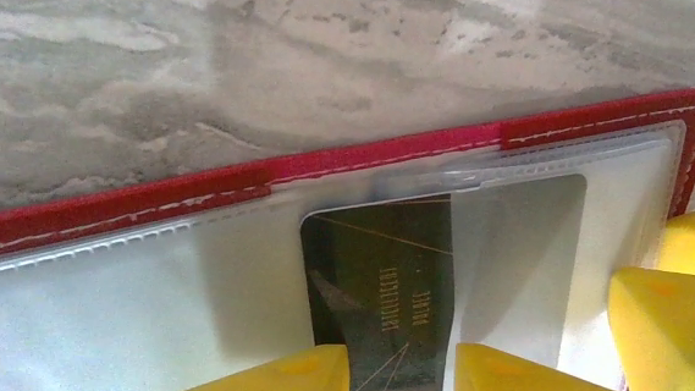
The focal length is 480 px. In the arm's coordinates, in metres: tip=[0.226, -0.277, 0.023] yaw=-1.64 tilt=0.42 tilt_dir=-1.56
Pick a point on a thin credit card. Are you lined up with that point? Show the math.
Thin credit card: pixel (380, 257)
Where the gripper would land: (391, 356)
Error right in the picture ≈ -0.002 m
Error up in the picture ≈ 0.023 m
Picture right, in the arm's axes = (cos(yaw), sin(yaw)) = (cos(-1.64), sin(-1.64)) = (-0.069, -0.998)
Picture up, in the arm's axes = (-sin(yaw), cos(yaw)) = (0.998, -0.069)
Move = error right · picture right + error up · picture up = -0.002 · (-0.069, -0.998) + 0.023 · (0.998, -0.069) = (0.023, 0.000) m
New position = tip + move = (0.226, -0.277) + (0.023, 0.000) = (0.249, -0.277) m
Length of the move = √(0.023² + 0.000²) = 0.023 m
Lined up (within 0.02 m)? 0.023 ≥ 0.02, so no
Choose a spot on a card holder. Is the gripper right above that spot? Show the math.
Card holder: pixel (122, 318)
Where the gripper would land: (391, 356)
Error right in the picture ≈ -0.044 m
Error up in the picture ≈ 0.021 m
Picture right, in the arm's axes = (cos(yaw), sin(yaw)) = (cos(-1.64), sin(-1.64)) = (-0.069, -0.998)
Picture up, in the arm's axes = (-sin(yaw), cos(yaw)) = (0.998, -0.069)
Move = error right · picture right + error up · picture up = -0.044 · (-0.069, -0.998) + 0.021 · (0.998, -0.069) = (0.024, 0.042) m
New position = tip + move = (0.226, -0.277) + (0.024, 0.042) = (0.250, -0.235) m
Length of the move = √(0.024² + 0.042²) = 0.048 m
Lined up (within 0.02 m)? 0.048 ≥ 0.02, so no
